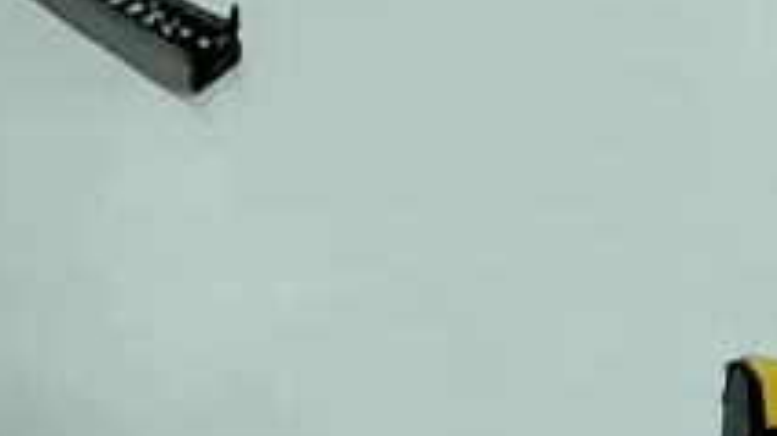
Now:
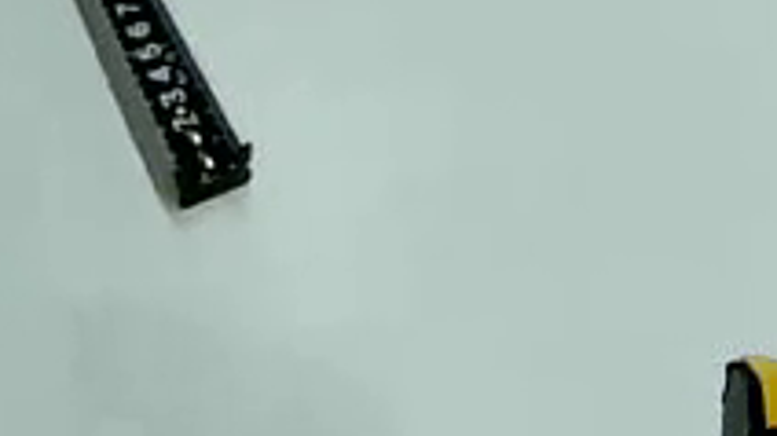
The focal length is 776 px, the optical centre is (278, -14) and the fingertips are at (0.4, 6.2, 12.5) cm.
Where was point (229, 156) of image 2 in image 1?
[219, 33]
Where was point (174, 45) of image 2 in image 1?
out of view
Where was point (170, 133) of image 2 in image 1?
[167, 37]
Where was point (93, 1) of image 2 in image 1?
out of view
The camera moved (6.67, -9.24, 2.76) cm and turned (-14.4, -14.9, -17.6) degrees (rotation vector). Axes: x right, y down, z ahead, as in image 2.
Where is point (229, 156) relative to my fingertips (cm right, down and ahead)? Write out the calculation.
Same point in image 1: (219, 33)
Lens distortion: small
Without the rotation = (219, 33) rotated by (14.4, 14.9, 17.6) degrees = (440, -152)
Shift in y = -152 - 156 = -308 px
Pixels from centre = -152 - (-14) = -138 px
Depth = (focal length * move down - pixels from centre * move ahead) / shift = (776 * (-9.24) - (-138) * 2.76) / (-308) = (-7170.24 - (-380.88)) / (-308) = -6789.36 / (-308) = 22.0 cm
Right of the camera = (x - centre x) * depth / focal length = (229 - 278) * 22.0 / 776 = -1.4 cm
Down from the camera = (y - centre y) * depth / focal length = (156 - (-14)) * 22.0 / 776 = 4.8 cm
From the fingertips = (right, down, depth) - fingertips = (-1.4, 4.8, 22.0) - (0.4, 6.2, 12.5) = (-1.8, -1.4, 9.5) cm
Would the fingertips close on that exact spot? no
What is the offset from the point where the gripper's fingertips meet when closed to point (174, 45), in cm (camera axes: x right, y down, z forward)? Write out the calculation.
Same point in image 1: out of view, so can't triangulate
Estimated depth: about 25.5 cm
Right of the camera = (x - centre x) * depth / focal length = (174 - 278) * 25.5 / 776 = -3.4 cm
Down from the camera = (y - centre y) * depth / focal length = (45 - (-14)) * 25.5 / 776 = 1.9 cm
From the fingertips = (right, down, depth) - fingertips = (-3.4, 1.9, 25.5) - (0.4, 6.2, 12.5) = (-3.8, -4.3, 13.0) cm
Would the fingertips close on that exact spot? no
